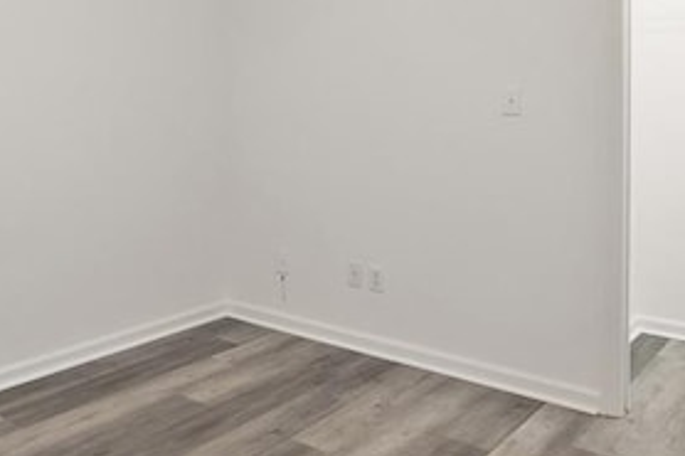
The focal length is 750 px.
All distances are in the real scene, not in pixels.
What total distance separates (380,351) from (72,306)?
1.52m

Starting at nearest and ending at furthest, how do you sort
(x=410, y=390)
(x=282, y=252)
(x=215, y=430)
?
(x=215, y=430)
(x=410, y=390)
(x=282, y=252)

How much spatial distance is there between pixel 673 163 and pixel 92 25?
10.3 feet

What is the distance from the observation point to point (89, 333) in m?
3.60

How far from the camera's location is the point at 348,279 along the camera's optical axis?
403 cm

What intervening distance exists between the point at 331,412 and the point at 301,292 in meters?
1.06

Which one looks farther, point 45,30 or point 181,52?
point 181,52

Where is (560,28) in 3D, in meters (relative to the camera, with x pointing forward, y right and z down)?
(3.30, 0.88, -0.84)

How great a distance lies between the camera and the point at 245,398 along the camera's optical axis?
3297 millimetres

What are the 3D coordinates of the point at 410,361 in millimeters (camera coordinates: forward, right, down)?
(3867, 284, 608)

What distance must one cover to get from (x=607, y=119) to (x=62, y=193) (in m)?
2.33

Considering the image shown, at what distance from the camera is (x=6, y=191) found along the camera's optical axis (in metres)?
3.07

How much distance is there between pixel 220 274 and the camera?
4.42 meters

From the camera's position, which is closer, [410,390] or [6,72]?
[6,72]

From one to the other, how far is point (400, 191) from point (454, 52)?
71 cm

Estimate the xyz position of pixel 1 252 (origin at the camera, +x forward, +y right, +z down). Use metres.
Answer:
(3.09, -1.48, 0.12)

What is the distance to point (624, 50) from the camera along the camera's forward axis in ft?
10.4

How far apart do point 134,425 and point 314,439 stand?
68cm

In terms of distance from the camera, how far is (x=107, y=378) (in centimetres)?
338

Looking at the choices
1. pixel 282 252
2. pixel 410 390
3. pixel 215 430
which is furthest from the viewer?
pixel 282 252

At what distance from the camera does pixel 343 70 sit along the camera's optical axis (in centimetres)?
387

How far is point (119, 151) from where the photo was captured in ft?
11.9
